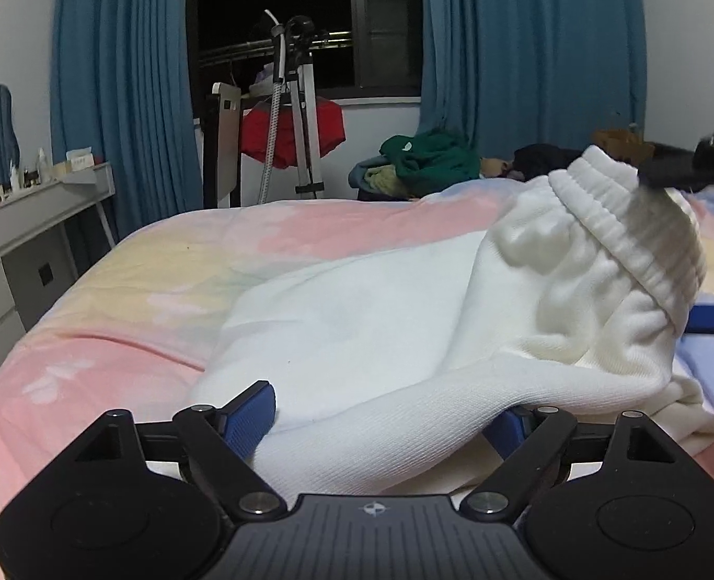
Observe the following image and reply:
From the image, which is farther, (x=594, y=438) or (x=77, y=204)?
(x=77, y=204)

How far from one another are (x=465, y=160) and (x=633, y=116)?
136.4 cm

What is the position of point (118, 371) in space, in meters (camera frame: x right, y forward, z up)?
(-0.189, 0.264, -0.063)

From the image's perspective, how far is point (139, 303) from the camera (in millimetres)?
378

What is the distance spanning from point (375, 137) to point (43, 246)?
1.870 meters

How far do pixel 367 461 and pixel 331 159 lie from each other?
1.879 m

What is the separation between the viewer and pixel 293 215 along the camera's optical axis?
2.058 ft

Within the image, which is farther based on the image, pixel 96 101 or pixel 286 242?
pixel 96 101

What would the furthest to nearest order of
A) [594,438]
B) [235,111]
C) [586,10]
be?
[586,10] > [235,111] > [594,438]

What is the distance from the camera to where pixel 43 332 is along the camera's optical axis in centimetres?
33.0

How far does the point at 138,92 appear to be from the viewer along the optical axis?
160.2cm

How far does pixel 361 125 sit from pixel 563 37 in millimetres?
1242

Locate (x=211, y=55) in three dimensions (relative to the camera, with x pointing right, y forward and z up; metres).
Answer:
(-0.883, 1.925, 1.401)

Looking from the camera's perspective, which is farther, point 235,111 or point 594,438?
point 235,111

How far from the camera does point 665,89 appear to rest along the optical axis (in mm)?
1530

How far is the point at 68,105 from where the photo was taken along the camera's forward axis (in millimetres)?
1546

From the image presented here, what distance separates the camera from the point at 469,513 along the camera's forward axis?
0.192 ft

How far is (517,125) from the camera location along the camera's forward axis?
179.5cm

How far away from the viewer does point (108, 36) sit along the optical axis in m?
1.442

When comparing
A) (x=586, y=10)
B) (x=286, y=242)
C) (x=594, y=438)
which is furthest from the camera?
(x=586, y=10)

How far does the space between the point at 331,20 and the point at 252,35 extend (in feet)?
1.533

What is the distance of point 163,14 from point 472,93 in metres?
1.646

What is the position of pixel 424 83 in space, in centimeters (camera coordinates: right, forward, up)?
(31.6, 169.2, 99.9)
